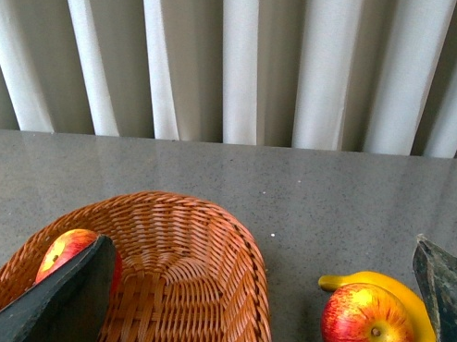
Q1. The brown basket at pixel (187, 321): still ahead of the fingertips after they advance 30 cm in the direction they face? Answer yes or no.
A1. no

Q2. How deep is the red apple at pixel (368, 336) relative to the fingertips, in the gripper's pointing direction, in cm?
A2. About 10.8 cm.

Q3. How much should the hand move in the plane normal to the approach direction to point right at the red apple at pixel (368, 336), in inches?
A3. The gripper should go 4.1 in right and 7.5 in down.

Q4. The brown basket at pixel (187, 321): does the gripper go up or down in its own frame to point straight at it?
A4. Move the gripper down.

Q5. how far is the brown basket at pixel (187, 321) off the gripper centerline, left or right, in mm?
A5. Looks like 46 mm left.

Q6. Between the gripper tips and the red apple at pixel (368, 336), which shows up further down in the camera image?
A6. In the camera image, the red apple at pixel (368, 336) appears further down.

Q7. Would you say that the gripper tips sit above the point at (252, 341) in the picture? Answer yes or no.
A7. Yes.

